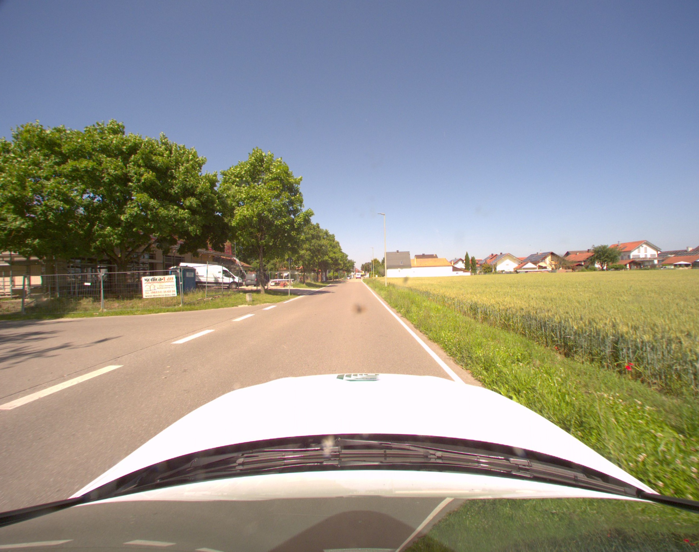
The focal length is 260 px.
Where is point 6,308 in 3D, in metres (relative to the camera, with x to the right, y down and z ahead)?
(-18.40, 1.76, 13.81)

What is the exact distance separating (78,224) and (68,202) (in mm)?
3319

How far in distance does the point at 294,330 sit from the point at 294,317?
2219 mm

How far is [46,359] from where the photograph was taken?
17.0ft

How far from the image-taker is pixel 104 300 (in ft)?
47.5

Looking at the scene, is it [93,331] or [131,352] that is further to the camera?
[93,331]

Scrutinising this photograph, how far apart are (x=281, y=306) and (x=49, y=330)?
790 centimetres

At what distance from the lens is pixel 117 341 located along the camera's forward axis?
21.3 feet

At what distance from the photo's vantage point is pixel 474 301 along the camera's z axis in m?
8.74

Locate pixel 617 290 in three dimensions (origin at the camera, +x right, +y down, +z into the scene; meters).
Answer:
(10.48, 0.64, 10.40)

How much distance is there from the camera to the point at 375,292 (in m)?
23.4

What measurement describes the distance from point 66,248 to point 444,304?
1919 cm

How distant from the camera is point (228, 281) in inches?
1055

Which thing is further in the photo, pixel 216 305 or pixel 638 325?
pixel 216 305

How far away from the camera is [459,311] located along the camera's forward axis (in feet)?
29.8

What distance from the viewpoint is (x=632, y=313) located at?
5.22 meters

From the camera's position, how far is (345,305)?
13418 mm

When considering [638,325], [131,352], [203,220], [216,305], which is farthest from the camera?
[203,220]

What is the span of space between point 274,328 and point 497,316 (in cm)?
639

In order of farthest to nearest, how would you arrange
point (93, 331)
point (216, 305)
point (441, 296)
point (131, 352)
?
point (216, 305)
point (441, 296)
point (93, 331)
point (131, 352)

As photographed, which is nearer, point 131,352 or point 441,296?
point 131,352

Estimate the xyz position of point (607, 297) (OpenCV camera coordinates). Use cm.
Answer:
(785, 72, 811)

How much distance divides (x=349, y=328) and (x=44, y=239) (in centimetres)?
1669
